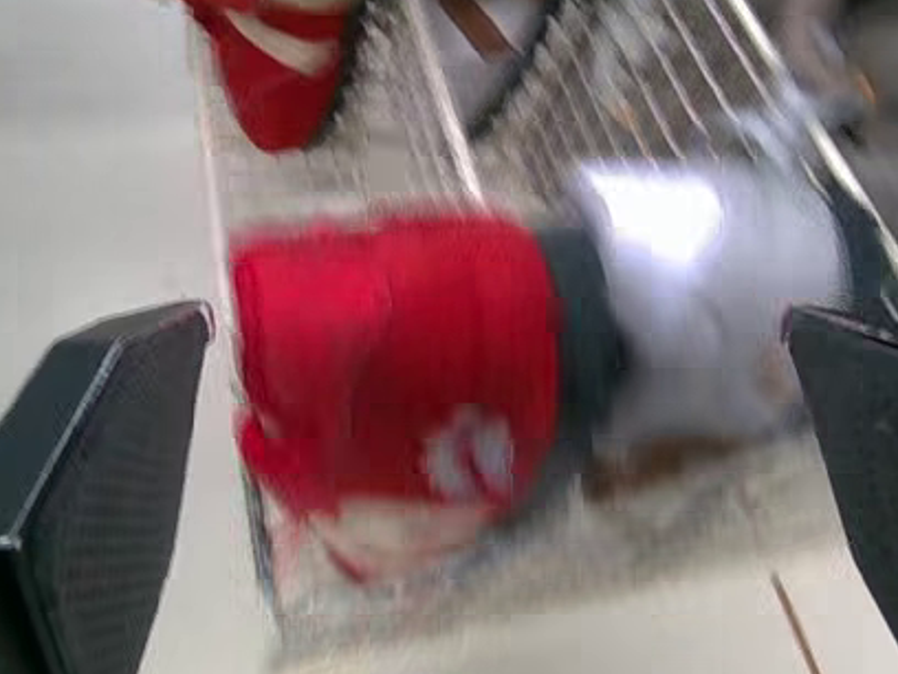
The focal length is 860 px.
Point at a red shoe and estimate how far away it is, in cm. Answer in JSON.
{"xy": [399, 340], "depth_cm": 15.2}
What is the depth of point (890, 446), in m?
0.082
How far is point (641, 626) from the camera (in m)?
0.277
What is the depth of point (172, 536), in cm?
9.1
